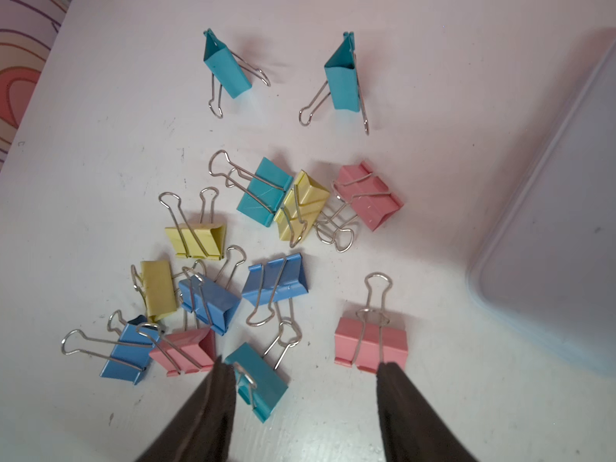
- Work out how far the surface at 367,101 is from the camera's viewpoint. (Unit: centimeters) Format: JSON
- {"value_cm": 24.2}
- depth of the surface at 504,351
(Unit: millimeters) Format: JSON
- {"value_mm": 181}
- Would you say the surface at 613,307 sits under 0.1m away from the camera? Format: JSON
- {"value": false}
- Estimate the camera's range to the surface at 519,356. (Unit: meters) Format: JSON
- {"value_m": 0.178}
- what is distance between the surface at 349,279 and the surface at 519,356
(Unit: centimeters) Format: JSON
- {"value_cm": 12.7}
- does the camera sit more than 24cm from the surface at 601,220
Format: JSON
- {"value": false}
